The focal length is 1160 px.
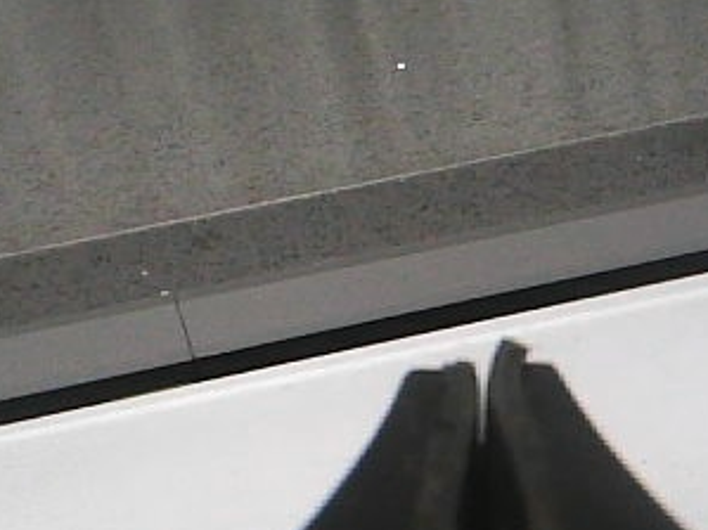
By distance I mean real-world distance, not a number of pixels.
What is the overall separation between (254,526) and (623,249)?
0.24 meters

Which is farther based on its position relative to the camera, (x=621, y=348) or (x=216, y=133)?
(x=216, y=133)

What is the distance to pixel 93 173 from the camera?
0.66m

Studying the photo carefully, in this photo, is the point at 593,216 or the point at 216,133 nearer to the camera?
the point at 593,216

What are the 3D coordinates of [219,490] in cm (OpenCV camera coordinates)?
(-6.1, 10.3, 55.2)

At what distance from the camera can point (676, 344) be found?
57.0cm

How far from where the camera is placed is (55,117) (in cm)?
74.8

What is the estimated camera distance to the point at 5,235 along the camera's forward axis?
60.7cm

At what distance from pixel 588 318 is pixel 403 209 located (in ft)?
0.38

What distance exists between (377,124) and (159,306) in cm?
15.0

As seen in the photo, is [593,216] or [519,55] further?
[519,55]

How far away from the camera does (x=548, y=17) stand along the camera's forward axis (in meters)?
0.74

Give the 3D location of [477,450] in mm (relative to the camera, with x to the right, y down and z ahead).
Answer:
(12, 18, 112)

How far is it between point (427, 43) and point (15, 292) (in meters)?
0.30

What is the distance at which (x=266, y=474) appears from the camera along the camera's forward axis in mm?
555

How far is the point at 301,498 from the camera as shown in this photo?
0.54 metres

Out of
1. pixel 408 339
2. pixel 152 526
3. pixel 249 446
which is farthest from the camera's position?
pixel 408 339

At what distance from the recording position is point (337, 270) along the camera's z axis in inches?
23.84

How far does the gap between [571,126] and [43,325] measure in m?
0.28

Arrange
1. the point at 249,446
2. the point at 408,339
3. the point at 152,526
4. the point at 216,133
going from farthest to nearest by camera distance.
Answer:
the point at 216,133
the point at 408,339
the point at 249,446
the point at 152,526

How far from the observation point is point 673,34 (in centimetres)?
67.0

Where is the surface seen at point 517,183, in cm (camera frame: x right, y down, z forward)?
(8.2, -4.1, 58.1)

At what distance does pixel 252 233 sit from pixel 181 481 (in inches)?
4.80
